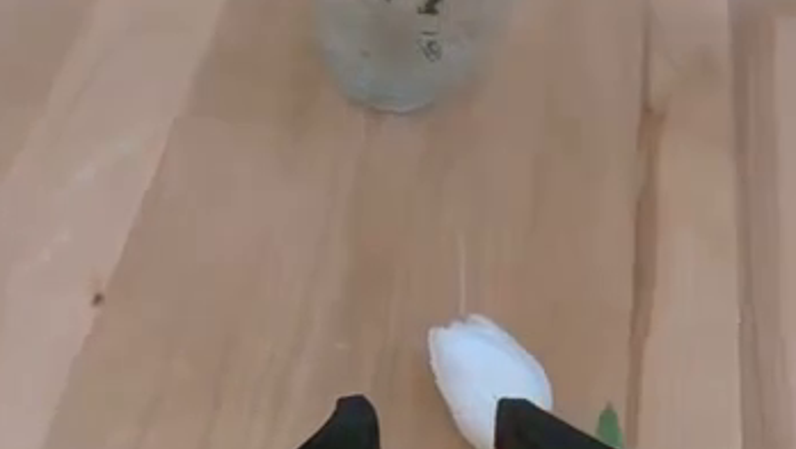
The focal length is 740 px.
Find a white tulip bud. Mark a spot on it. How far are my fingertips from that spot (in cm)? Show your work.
Where the fingertips would meet: pixel (436, 446), depth ~ 11.0 cm
White tulip bud: pixel (486, 367), depth ~ 23.6 cm
Forward = object depth - fingertip depth = 23.6 - 11.0 = 12.6 cm
Right of the fingertips ~ 2.7 cm
Down from the fingertips ~ -0.3 cm
Total distance = sqrt(forward**2 + right**2 + down**2) = sqrt(12.6**2 + 2.7**2 + (-0.3)**2) = 12.9 cm
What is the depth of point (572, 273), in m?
0.295
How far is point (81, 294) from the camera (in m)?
0.246
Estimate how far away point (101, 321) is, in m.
0.244
